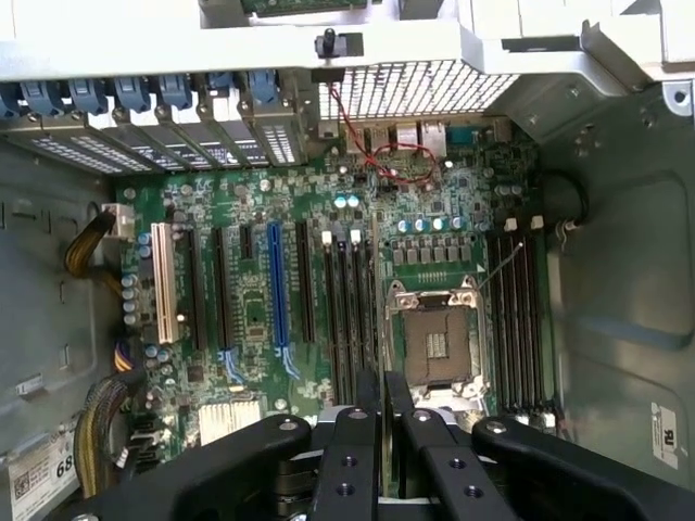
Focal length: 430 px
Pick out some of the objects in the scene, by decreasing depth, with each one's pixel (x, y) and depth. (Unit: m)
- black RAM slot: [530, 253]; 0.330 m
- black RAM slot: [349, 337]; 0.324 m
- green computer motherboard: [286, 276]; 0.324 m
- black RAM slot: [339, 388]; 0.323 m
- red wire: [370, 160]; 0.321 m
- black expansion slot: [302, 238]; 0.319 m
- blue expansion slot: [274, 229]; 0.317 m
- black expansion slot: [224, 322]; 0.317 m
- black RAM slot: [244, 230]; 0.315 m
- black RAM slot: [198, 325]; 0.314 m
- white expansion slot: [161, 233]; 0.305 m
- black yellow cable bundle: [78, 254]; 0.249 m
- black yellow cable bundle: [96, 468]; 0.238 m
- blue plastic clip: [220, 79]; 0.202 m
- blue plastic clip: [262, 86]; 0.198 m
- blue plastic clip: [89, 97]; 0.197 m
- blue plastic clip: [175, 89]; 0.197 m
- blue plastic clip: [133, 93]; 0.196 m
- blue plastic clip: [43, 98]; 0.194 m

